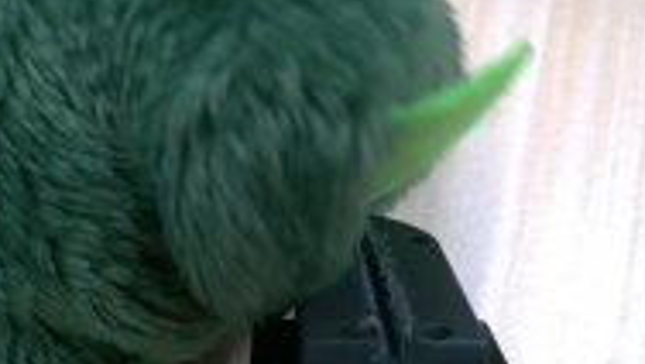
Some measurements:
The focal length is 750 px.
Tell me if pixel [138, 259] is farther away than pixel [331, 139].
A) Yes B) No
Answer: A
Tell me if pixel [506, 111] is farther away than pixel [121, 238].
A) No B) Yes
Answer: B
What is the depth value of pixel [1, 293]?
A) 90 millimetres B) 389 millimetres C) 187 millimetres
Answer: A
